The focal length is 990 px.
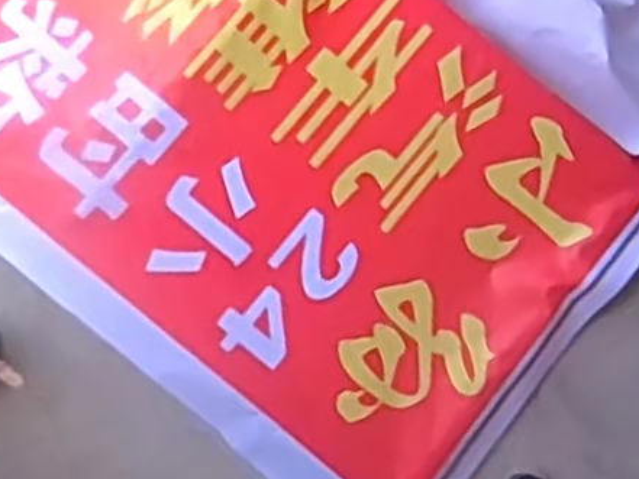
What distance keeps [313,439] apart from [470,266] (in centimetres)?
31.1

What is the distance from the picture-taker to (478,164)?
1.35 meters

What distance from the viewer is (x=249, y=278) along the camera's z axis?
1330 millimetres

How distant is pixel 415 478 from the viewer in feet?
4.33

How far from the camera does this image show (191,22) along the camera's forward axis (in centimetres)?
132.1

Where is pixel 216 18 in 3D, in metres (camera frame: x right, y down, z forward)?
(-0.137, -0.298, 1.319)

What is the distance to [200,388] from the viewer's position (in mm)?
1305

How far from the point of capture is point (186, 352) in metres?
1.30

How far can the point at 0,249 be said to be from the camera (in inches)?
51.64

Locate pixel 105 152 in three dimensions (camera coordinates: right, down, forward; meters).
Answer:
(-0.277, -0.114, 1.295)

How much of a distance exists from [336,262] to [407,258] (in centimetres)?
9.8

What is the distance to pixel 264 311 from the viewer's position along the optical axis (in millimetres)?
1326

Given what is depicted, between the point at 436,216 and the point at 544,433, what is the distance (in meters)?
0.33

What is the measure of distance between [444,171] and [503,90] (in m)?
0.14

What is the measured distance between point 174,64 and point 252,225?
9.37 inches

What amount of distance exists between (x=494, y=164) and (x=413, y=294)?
21.1cm

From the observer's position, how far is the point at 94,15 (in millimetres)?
1327

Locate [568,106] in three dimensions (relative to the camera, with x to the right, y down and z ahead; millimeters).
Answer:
(345, -185, 1342)
